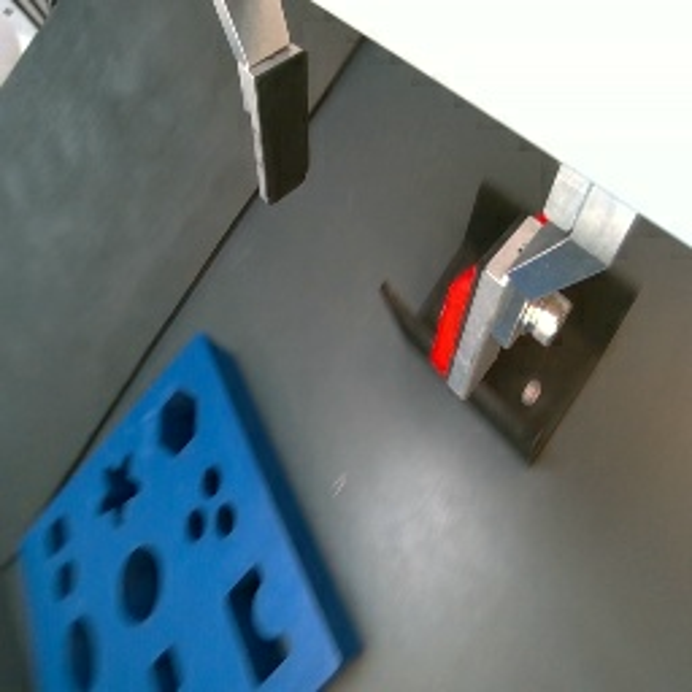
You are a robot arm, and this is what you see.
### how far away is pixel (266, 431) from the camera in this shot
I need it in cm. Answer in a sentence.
Looking through the camera, pixel (266, 431) is about 37.4 cm away.

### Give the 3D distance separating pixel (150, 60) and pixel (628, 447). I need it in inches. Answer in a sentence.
The real-world distance between pixel (150, 60) and pixel (628, 447) is approximately 18.3 in.

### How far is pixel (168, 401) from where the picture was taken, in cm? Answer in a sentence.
Pixel (168, 401) is at a depth of 36.4 cm.

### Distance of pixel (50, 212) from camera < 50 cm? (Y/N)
Y.

